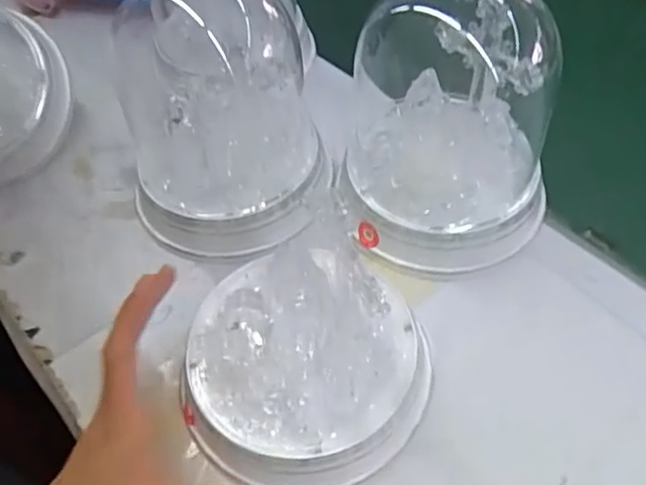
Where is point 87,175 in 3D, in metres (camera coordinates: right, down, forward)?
(-0.196, -0.056, 0.566)

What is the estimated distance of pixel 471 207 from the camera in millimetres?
461

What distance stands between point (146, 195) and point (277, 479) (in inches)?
8.90

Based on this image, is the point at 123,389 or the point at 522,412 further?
the point at 522,412

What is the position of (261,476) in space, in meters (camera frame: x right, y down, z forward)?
(-0.034, 0.130, 0.388)

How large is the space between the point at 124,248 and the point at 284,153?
144 millimetres

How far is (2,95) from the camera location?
0.534m

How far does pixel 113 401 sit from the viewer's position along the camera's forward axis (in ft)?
1.148

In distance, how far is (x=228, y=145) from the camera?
20.22 inches

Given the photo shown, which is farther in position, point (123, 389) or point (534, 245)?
point (534, 245)

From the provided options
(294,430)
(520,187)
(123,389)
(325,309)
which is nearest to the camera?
(123,389)

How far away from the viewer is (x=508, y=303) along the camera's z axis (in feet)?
1.528

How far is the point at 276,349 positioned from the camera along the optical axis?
16.15 inches

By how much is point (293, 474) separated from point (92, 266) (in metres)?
0.251

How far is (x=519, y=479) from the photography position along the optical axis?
1.301 feet

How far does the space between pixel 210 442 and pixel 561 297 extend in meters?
0.245

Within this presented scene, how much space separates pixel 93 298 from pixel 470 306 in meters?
0.304

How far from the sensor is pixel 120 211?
540mm

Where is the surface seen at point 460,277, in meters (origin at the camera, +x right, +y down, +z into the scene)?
(0.094, 0.024, 0.475)

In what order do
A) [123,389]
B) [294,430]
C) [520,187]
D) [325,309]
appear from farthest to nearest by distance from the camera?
[520,187], [325,309], [294,430], [123,389]

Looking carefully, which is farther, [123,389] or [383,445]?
[383,445]

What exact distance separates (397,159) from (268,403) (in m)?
0.198

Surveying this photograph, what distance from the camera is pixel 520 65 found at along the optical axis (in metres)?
0.427
